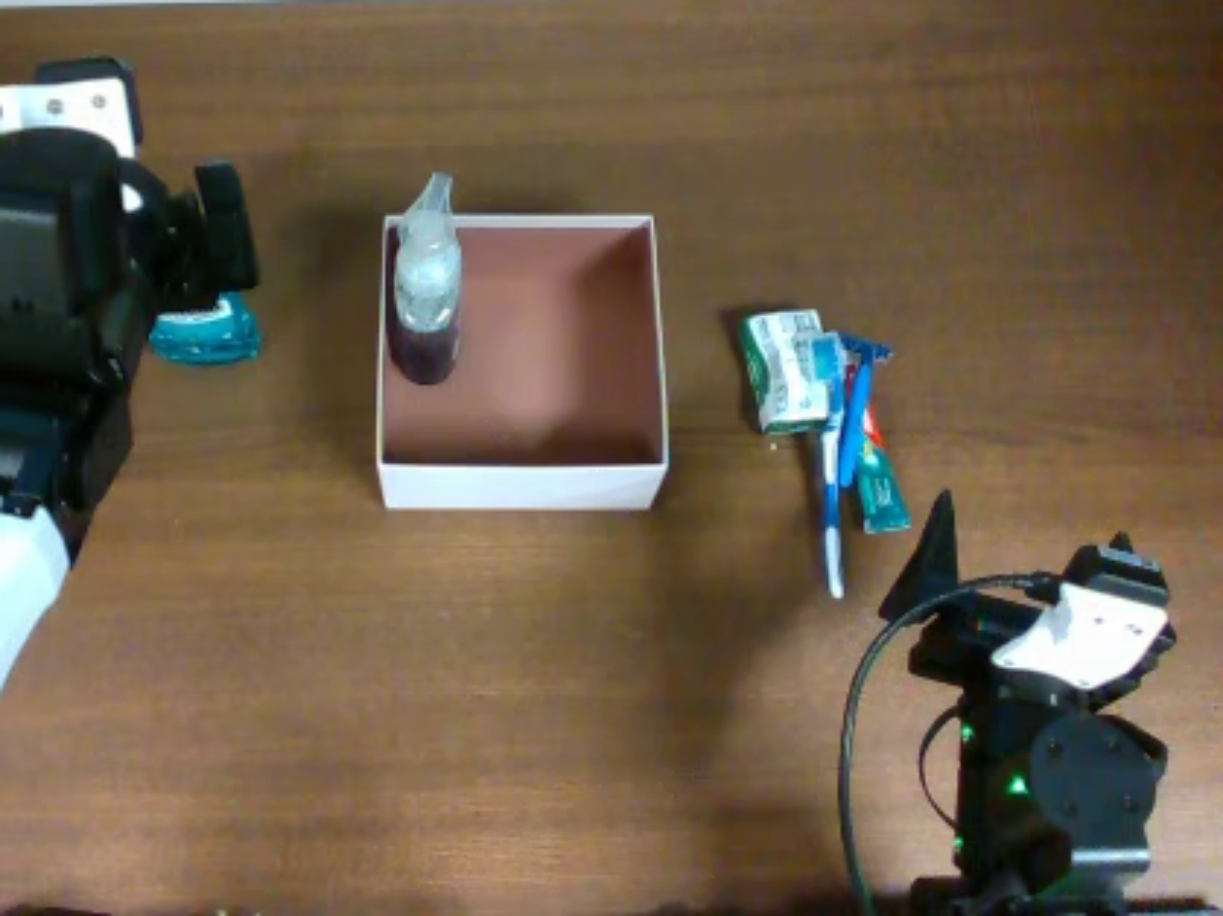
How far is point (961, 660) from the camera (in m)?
0.722
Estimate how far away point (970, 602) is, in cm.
70.2
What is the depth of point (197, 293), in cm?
68.2
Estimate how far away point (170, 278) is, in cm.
67.7
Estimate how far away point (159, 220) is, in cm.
65.8
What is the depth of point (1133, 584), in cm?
73.0
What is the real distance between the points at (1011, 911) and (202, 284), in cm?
50.9
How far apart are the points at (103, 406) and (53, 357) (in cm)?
3.2
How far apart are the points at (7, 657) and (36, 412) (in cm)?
9.4
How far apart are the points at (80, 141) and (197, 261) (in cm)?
11.8
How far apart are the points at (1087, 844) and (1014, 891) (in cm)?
5.9
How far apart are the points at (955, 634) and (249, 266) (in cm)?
41.7
